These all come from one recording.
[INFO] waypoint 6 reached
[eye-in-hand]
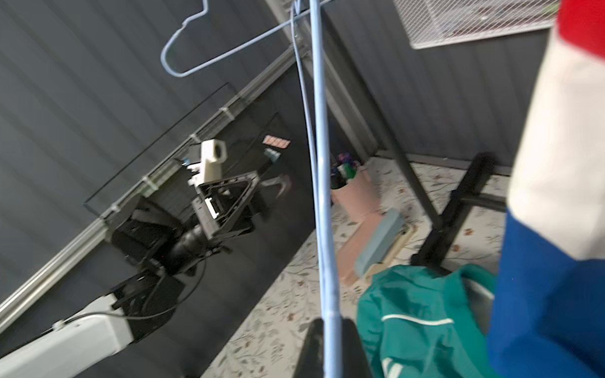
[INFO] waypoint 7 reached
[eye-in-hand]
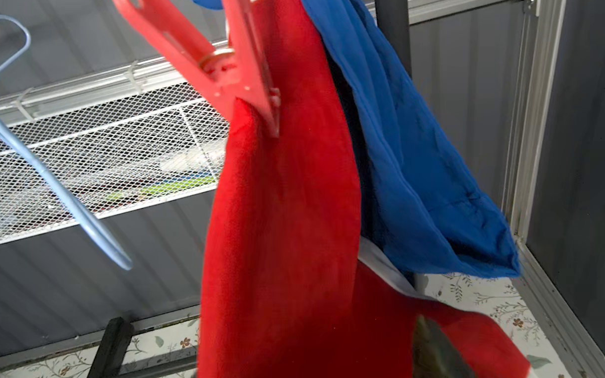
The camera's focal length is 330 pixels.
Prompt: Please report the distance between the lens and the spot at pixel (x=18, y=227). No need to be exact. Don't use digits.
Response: Forty-four centimetres.

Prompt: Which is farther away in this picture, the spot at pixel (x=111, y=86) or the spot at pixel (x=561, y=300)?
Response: The spot at pixel (x=561, y=300).

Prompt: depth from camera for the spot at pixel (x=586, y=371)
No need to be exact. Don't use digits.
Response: Forty-seven centimetres.

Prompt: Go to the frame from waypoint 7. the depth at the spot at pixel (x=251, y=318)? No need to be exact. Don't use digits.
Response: Eight centimetres.

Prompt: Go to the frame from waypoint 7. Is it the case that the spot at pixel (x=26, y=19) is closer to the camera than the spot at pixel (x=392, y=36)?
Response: Nope.

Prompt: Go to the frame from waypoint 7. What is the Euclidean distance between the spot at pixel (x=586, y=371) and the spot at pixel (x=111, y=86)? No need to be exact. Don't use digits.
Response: Seventy-five centimetres.

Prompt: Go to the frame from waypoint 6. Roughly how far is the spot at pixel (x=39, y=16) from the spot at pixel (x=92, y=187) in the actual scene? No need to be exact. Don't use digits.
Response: Twenty-nine centimetres.

